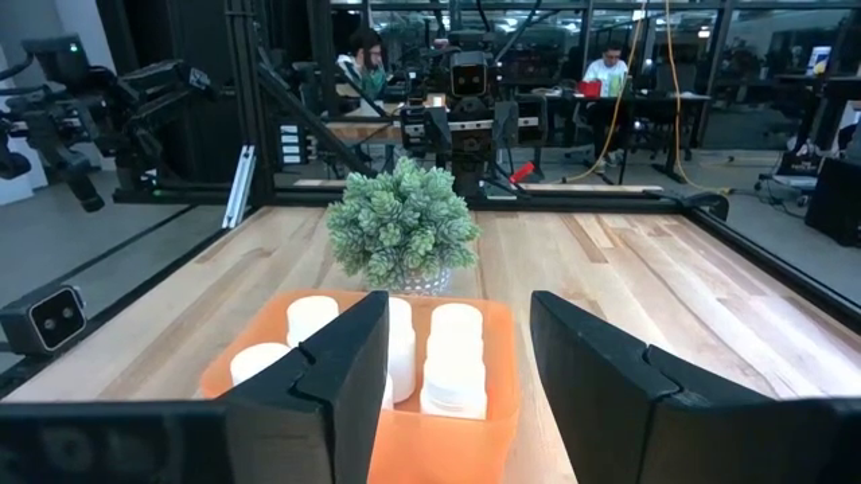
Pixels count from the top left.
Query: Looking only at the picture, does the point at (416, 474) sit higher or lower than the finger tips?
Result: lower
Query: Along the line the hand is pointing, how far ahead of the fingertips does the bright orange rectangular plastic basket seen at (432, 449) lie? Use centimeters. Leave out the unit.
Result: 8.3
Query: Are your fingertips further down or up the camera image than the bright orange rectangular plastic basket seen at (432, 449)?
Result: up
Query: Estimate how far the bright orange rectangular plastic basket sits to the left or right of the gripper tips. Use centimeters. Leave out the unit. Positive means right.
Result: -0.8
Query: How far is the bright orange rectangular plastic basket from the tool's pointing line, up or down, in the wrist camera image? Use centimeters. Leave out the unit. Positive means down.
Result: 13.0
